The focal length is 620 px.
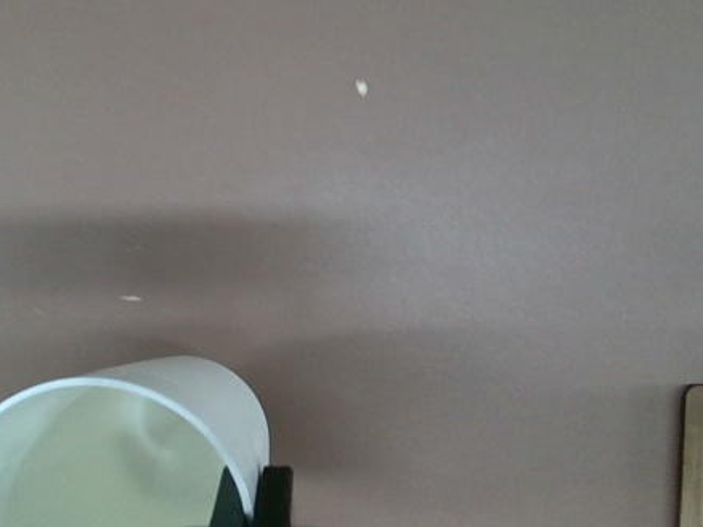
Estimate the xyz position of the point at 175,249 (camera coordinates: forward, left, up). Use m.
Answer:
(0.246, 0.071, 0.005)

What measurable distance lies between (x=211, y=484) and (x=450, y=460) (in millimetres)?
98

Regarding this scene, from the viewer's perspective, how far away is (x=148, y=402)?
22.3cm

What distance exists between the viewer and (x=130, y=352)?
0.245 metres

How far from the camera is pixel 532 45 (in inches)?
10.06

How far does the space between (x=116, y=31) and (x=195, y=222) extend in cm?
8.3

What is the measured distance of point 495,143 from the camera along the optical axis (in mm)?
255

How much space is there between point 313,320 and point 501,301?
0.250ft

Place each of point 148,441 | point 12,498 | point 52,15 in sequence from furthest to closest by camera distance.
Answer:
point 52,15 → point 148,441 → point 12,498

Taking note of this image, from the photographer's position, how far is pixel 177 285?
0.246 meters

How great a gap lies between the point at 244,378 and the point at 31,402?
105 millimetres

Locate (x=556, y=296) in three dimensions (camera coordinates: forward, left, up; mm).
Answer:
(258, -82, -13)

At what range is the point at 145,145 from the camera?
24.5cm

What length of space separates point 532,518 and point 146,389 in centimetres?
18.7

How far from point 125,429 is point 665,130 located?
0.780ft

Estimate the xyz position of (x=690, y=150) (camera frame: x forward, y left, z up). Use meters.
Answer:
(0.261, -0.136, 0.045)

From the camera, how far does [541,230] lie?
0.257 metres

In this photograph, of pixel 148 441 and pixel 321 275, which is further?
pixel 321 275

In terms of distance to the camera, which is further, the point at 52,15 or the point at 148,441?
the point at 52,15

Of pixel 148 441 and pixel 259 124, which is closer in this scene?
pixel 148 441

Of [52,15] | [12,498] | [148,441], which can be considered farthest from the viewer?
[52,15]

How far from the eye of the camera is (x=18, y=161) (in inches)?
9.48

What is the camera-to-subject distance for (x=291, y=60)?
248 mm
